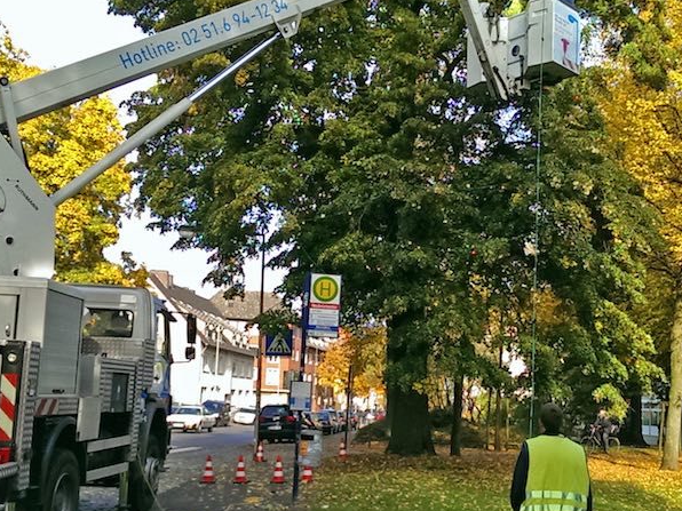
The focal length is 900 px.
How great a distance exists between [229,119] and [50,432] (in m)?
11.9

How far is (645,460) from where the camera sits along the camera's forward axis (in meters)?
27.3

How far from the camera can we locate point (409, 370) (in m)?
17.6

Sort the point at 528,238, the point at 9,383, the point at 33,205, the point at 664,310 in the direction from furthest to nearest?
the point at 664,310
the point at 528,238
the point at 33,205
the point at 9,383

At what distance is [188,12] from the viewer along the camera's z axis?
62.6 ft

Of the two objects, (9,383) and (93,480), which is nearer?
(9,383)

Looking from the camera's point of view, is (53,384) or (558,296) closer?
(53,384)

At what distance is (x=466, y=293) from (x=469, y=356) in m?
1.28

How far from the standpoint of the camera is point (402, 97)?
1842cm

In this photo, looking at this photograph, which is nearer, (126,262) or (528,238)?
(528,238)

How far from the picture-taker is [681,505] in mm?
14741

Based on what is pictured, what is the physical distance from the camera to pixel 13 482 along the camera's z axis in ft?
25.4

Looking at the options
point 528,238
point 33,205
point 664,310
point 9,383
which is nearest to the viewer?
point 9,383

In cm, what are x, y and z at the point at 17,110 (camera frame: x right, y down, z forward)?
(-355, -159, 1020)

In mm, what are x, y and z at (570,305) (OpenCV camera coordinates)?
(4955, 1089, 19291)

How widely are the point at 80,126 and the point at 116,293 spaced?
56.6 feet

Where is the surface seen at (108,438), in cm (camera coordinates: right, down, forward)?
(-264, 209, 1033)

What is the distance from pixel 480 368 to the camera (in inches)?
700

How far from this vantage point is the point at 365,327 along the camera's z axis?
22034mm

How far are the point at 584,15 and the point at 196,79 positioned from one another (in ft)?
28.2

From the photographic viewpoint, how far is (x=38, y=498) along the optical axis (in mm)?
8364

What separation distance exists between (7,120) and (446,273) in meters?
9.59

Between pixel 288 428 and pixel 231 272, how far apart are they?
15734 mm
